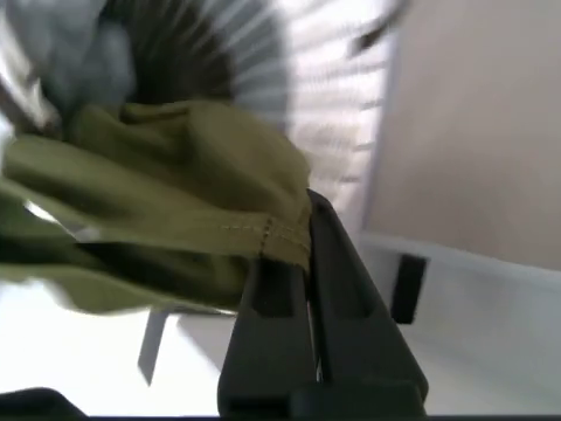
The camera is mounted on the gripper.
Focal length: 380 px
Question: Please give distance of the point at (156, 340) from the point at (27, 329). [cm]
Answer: 22.6 centimeters

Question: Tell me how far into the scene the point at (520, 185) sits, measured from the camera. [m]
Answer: 0.829 meters

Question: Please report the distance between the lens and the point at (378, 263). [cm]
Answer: 117.5 centimeters

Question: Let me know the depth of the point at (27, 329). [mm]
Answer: 650 millimeters

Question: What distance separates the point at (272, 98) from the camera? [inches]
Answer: 21.3 inches

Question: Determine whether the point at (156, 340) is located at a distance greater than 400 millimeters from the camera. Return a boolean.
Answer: True

